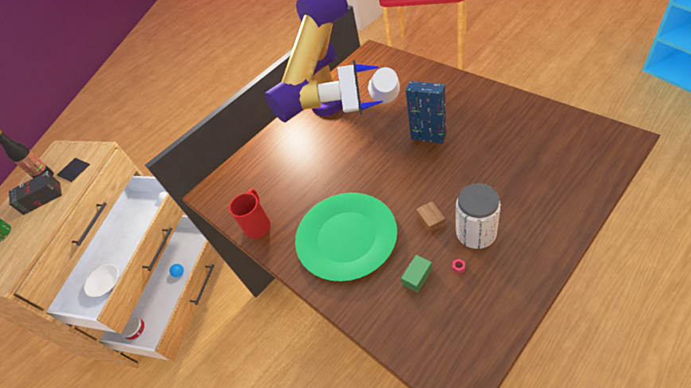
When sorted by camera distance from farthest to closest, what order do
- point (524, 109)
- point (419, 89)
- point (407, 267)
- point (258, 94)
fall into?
point (258, 94) > point (524, 109) > point (419, 89) > point (407, 267)

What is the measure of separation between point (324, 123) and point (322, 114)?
31 millimetres

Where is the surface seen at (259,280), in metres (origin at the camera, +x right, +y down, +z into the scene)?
(-0.357, 0.361, 1.825)

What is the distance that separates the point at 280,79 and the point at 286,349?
1012 mm

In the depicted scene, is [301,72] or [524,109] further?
[524,109]

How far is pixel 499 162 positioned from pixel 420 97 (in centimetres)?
26.1

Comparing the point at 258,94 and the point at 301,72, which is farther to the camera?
the point at 258,94

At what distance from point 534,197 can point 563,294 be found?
77.7 cm

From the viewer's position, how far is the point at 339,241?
1.060 metres

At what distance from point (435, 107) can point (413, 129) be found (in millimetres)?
107

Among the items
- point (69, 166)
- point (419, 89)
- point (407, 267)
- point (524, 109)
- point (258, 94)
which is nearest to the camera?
point (407, 267)

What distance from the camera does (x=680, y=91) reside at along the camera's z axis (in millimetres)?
2097

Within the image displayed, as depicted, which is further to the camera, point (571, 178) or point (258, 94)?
point (258, 94)

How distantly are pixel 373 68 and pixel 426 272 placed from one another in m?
0.491

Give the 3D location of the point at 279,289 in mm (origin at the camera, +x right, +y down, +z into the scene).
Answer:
(-279, 406, 1863)

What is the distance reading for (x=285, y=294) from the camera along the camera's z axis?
1844 mm

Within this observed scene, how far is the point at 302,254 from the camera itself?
104.5cm

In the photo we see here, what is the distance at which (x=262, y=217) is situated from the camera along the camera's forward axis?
3.568 feet

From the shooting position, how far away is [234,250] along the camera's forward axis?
162.2cm

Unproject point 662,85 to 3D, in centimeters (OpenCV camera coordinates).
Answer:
(154.2, -52.8, 213.9)

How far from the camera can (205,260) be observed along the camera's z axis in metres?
1.756

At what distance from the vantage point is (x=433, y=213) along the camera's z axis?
3.383 feet

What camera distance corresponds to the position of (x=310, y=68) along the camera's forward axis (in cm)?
104.2
